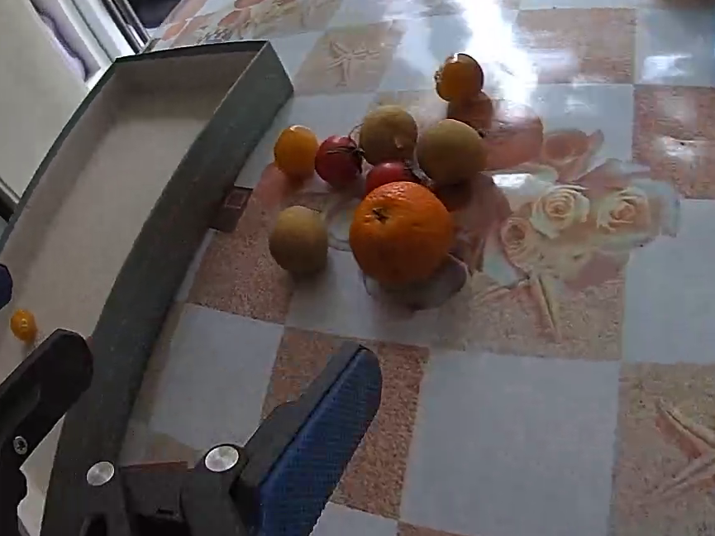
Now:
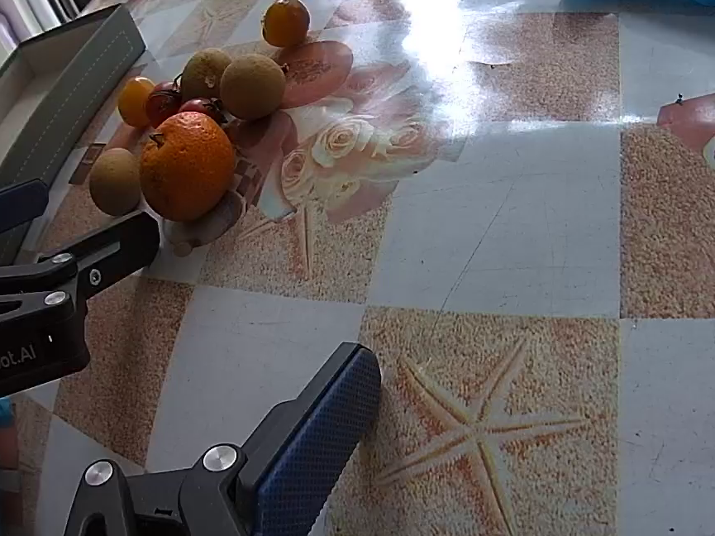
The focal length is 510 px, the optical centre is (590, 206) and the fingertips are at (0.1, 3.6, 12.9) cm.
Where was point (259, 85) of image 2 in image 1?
[465, 153]
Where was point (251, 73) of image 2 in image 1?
[451, 139]
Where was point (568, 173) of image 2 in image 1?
out of view
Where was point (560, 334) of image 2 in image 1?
out of view
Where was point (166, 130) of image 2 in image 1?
[386, 203]
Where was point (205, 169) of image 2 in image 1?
[435, 242]
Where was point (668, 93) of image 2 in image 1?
out of view
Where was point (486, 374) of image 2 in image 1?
out of view
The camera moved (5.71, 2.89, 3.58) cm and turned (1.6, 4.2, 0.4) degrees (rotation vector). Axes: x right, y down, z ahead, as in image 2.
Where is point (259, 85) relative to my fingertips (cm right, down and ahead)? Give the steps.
Same point in image 1: (465, 153)
Lens distortion: too large to triangulate
Depth by eye ≈ 15.2 cm
Right of the camera ≈ -11.9 cm
Down from the camera ≈ -4.3 cm
Offset = (right, down, depth) - fingertips = (-11.9, -4.3, 15.2) - (0.1, 3.6, 12.9) = (-12.0, -7.9, 2.3) cm
Would closing now pinch that exact spot? no
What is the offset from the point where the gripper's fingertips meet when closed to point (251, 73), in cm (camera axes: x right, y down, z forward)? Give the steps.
Same point in image 1: (451, 139)
Lens distortion: too large to triangulate
Depth by eye ≈ 15.0 cm
Right of the camera ≈ -12.2 cm
Down from the camera ≈ -4.8 cm
Offset = (right, down, depth) - fingertips = (-12.2, -4.8, 15.0) - (0.1, 3.6, 12.9) = (-12.3, -8.4, 2.1) cm
Would closing now pinch that exact spot? no
